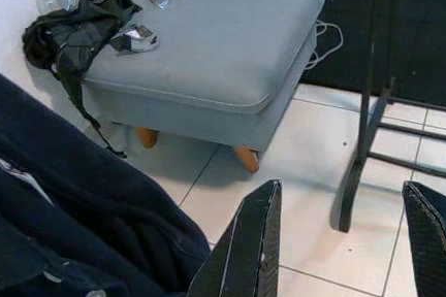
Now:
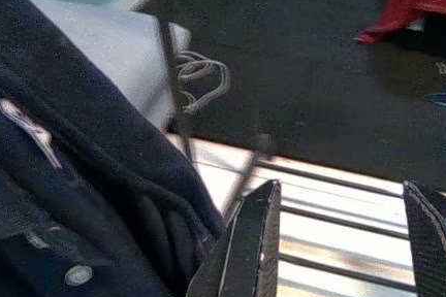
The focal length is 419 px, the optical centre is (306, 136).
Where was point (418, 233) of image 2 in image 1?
on the gripper
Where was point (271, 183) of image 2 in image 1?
on the gripper
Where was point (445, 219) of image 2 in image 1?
on the gripper
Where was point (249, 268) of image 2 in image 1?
on the gripper
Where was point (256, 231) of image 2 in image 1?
on the gripper
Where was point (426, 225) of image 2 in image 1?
on the gripper
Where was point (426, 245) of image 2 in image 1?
on the gripper
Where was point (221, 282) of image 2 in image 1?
on the gripper
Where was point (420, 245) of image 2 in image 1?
on the gripper
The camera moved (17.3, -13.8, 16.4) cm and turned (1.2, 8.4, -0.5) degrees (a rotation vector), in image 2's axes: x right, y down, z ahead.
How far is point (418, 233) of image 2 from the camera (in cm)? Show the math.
In image 1: it moves with the camera, so can't triangulate
Estimated depth ≈ 9.6 cm
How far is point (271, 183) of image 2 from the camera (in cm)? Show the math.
In image 1: it moves with the camera, so can't triangulate
Estimated depth ≈ 10.6 cm
